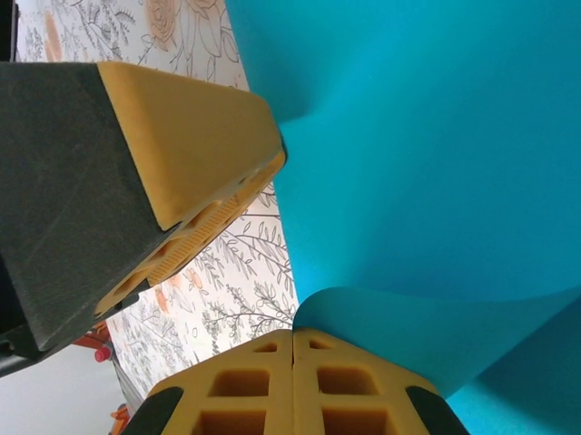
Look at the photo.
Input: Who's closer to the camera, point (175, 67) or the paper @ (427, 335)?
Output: The paper @ (427, 335).
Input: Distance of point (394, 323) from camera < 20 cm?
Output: Yes.
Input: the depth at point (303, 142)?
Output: 10 cm.
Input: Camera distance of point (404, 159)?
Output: 8 cm.
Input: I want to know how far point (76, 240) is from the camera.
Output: 7 cm.
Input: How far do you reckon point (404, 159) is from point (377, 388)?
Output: 5 cm.
